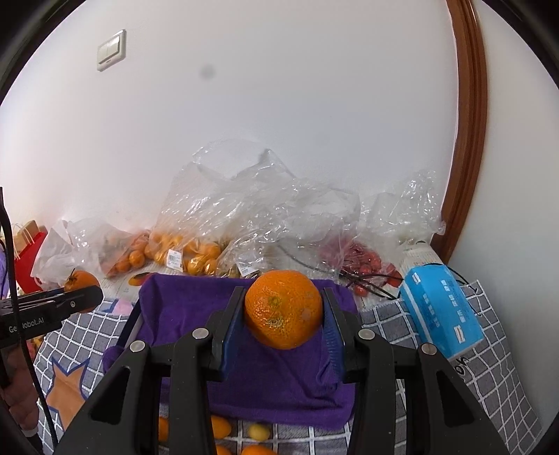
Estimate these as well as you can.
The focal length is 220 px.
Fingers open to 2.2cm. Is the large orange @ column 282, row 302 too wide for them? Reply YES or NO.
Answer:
YES.
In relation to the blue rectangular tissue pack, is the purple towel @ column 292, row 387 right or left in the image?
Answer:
Left.
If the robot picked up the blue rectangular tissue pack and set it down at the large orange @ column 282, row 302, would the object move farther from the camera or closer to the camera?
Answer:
Closer.
